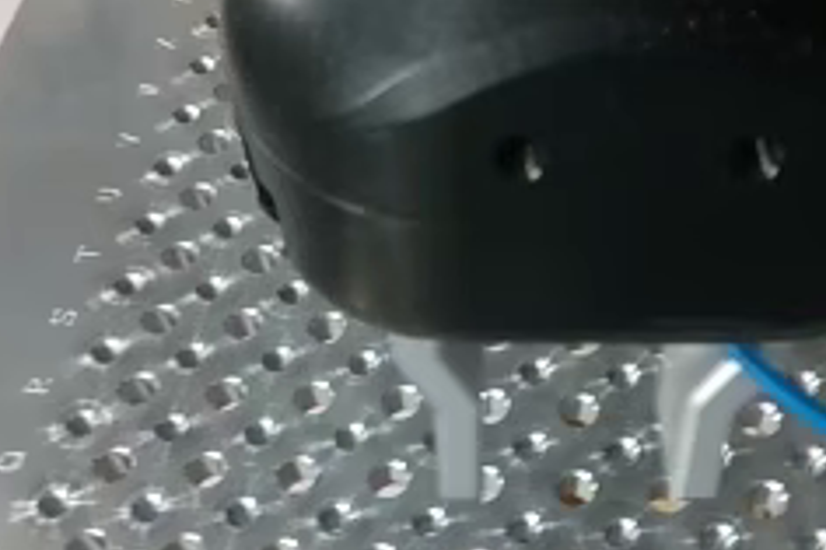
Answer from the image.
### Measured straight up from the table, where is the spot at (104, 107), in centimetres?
0.0cm

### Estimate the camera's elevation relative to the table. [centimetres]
20.0cm

